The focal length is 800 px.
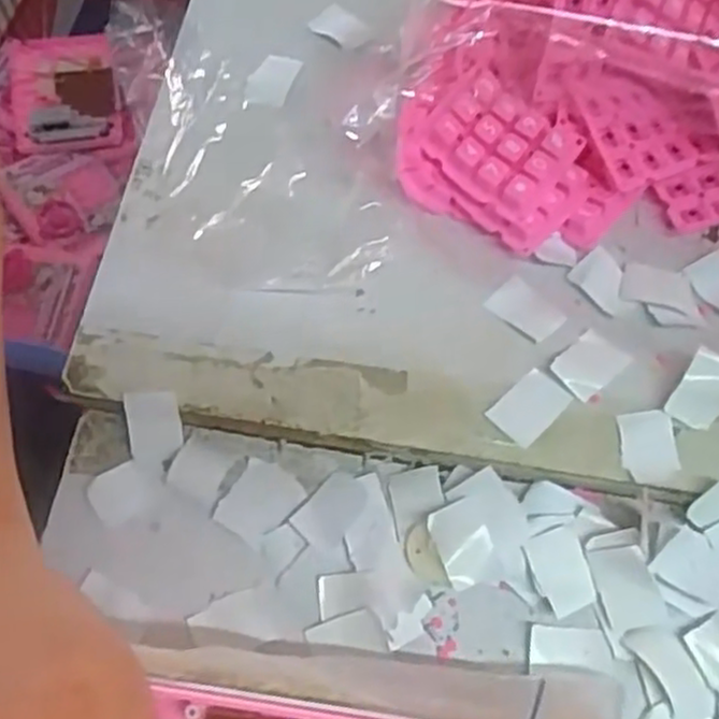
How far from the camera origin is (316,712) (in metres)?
0.24

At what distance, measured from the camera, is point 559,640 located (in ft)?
0.96

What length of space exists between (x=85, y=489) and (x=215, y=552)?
0.06 m

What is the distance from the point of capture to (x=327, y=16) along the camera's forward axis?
0.40 meters

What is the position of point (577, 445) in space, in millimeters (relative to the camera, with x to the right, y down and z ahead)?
(83, 33, 305)

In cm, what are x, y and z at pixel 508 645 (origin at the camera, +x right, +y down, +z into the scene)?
(5.4, 10.3, 29.2)

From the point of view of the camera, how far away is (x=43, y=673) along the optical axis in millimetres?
208

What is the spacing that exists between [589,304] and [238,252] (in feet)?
0.48

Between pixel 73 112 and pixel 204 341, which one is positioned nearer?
pixel 204 341

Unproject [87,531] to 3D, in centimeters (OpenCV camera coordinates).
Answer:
(-10.3, 6.5, 30.5)

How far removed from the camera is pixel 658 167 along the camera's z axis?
0.34 metres

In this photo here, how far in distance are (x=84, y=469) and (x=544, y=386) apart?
18.4 cm

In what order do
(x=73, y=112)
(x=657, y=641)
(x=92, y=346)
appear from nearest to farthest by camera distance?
(x=657, y=641)
(x=92, y=346)
(x=73, y=112)

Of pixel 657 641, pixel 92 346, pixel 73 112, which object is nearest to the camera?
pixel 657 641

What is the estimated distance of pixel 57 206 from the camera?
3.255 ft

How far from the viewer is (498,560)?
0.30 m

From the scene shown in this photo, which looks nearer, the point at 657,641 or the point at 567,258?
the point at 657,641

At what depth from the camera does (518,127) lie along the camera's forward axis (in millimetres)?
333

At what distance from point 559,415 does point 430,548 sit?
7.1cm

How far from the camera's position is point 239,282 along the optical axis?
1.079 feet

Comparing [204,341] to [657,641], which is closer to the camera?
[657,641]

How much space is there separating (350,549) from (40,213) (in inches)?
32.63
